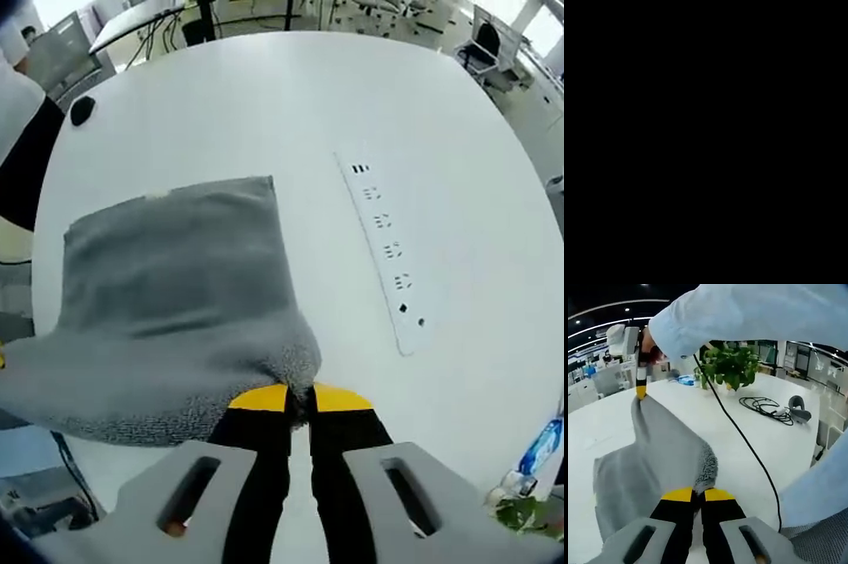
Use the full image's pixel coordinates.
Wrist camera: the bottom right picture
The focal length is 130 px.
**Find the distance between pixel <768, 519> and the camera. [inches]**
8 in.

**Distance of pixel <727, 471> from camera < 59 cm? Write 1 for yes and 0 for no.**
1

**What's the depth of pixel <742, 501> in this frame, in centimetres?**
25 cm.

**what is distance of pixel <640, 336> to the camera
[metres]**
0.21 m.

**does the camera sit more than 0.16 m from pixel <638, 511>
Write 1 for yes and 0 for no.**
1

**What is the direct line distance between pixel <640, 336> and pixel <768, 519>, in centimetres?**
48 cm.

